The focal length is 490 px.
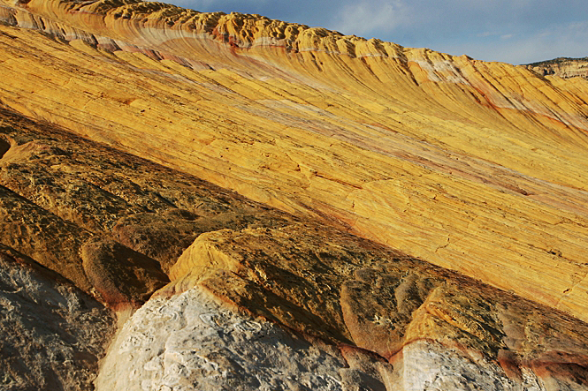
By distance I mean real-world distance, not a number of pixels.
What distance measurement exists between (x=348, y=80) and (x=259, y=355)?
89.1 feet

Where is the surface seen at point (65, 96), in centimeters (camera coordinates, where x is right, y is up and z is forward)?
(-837, 363, 1776)

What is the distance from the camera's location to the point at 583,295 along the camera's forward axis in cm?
1160

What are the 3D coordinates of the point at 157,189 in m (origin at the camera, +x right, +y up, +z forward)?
(-3.30, 0.15, 11.85)

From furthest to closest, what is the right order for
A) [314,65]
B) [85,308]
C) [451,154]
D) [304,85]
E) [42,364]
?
[314,65]
[304,85]
[451,154]
[85,308]
[42,364]

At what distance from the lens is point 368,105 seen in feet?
85.0

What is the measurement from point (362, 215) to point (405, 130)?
9.49m

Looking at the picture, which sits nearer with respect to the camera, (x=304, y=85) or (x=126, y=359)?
(x=126, y=359)

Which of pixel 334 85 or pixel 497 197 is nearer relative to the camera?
pixel 497 197

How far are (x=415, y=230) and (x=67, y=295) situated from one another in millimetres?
9030

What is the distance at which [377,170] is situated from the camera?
52.6 feet

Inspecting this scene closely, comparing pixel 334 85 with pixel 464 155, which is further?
pixel 334 85

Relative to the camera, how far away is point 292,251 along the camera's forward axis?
9.94 m

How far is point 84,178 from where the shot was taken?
10975mm

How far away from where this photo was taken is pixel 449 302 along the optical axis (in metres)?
9.11

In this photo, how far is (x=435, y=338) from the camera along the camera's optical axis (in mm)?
8110

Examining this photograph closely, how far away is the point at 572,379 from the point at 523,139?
60.7 feet

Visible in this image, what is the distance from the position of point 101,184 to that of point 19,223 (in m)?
2.55

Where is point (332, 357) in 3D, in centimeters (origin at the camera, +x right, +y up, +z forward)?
(59, -247, 758)

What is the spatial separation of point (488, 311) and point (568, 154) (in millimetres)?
16439

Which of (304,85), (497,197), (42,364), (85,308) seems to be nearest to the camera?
(42,364)

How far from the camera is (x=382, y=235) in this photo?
13.7 metres

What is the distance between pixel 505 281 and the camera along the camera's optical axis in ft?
40.1
